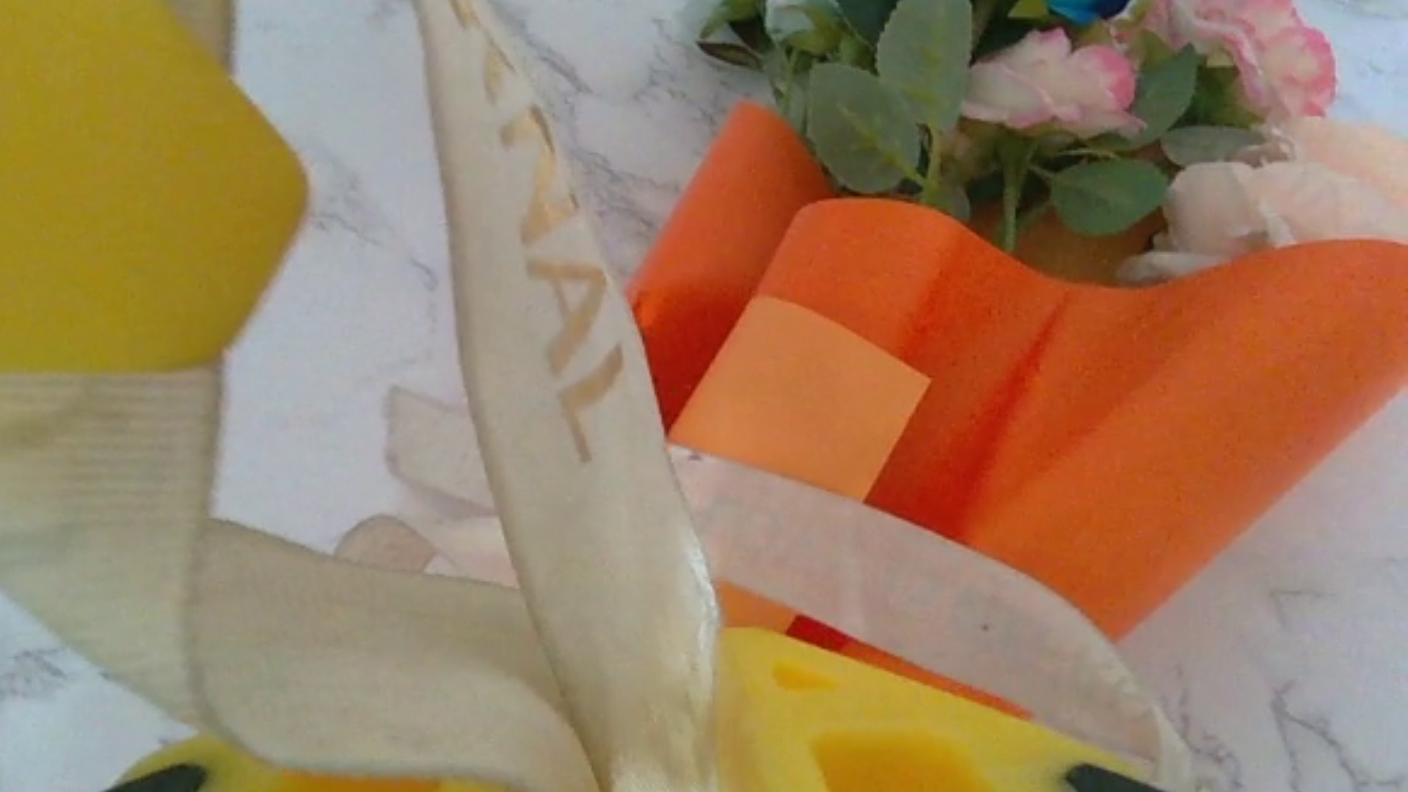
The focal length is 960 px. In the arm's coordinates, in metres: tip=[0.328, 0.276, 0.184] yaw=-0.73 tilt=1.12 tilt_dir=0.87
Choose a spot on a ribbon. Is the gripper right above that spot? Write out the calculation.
Ribbon: at (548, 323)
Going straight down, the gripper lands at: (638, 673)
Gap right in the image ≈ -0.004 m
Gap up in the image ≈ 0.012 m
Image right, in the arm's axes = (cos(yaw), sin(yaw)) = (cos(-0.73), sin(-0.73)) = (0.745, -0.667)
Image up, in the arm's axes = (-sin(yaw), cos(yaw)) = (0.667, 0.745)
Move = gap right × image right + gap up × image up = -0.004 × (0.745, -0.667) + 0.012 × (0.667, 0.745) = (0.005, 0.012) m
New position = tip + move = (0.328, 0.276) + (0.005, 0.012) = (0.333, 0.288) m
Length of the move = √(0.005² + 0.012²) = 0.013 m
Lined up (within 0.02 m)? 0.013 < 0.02, so yes
